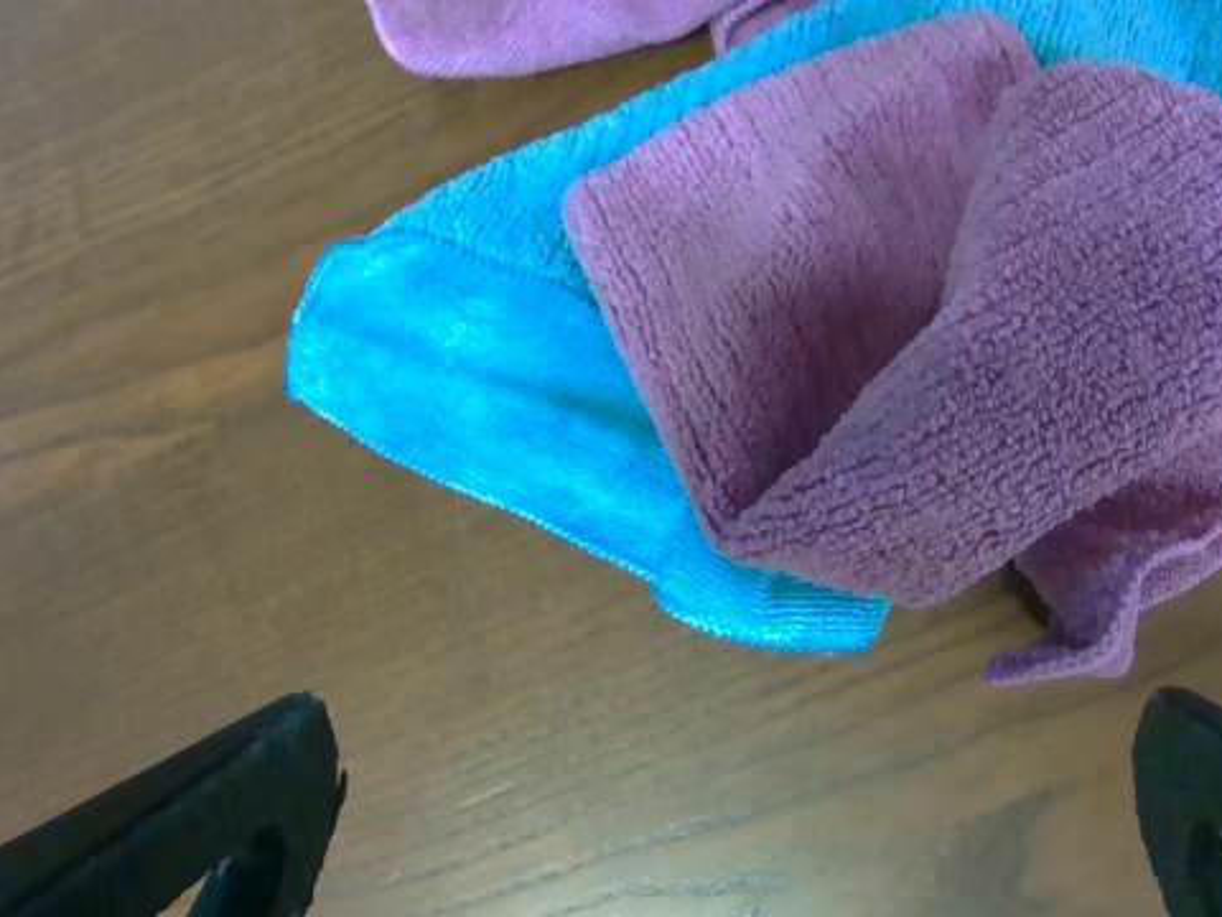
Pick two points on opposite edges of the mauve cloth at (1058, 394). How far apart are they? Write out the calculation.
Actual size ≈ 11.3 cm
Edges: (1055, 70), (1061, 673)
Apparent size = sqrt((1061 - 1055)^2 + (673 - 70)^2) = 603 px
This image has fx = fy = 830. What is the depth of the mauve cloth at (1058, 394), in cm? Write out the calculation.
Depth = focal length * actual size / apparent size = 830 * 11.3 / 603 = 15.6 cm
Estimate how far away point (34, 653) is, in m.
0.246
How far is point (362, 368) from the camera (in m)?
0.243
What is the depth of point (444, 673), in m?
0.228
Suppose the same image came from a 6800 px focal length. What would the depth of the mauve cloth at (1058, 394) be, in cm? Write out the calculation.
Depth = focal length * actual size / apparent size = 6800 * 11.3 / 603 = 127.4 cm
